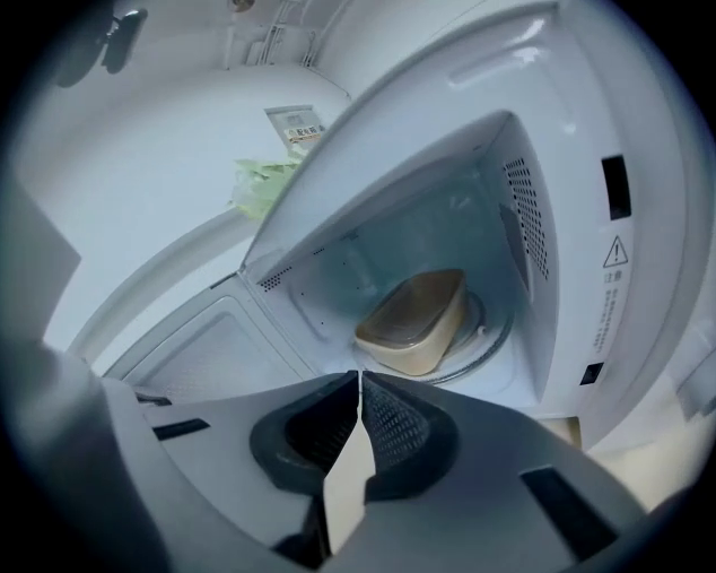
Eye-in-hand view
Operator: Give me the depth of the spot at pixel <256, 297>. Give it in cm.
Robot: 22.7 cm from the camera.
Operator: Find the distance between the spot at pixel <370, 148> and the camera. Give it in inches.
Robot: It's 2.5 in away.
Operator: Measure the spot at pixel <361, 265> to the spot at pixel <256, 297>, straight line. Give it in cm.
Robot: Around 24.4 cm, point to point.
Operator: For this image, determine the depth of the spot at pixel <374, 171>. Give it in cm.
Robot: The camera is 6.9 cm from the spot at pixel <374, 171>.
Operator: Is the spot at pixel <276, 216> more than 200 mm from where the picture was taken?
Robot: No.
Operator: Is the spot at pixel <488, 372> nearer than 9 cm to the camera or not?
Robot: No.
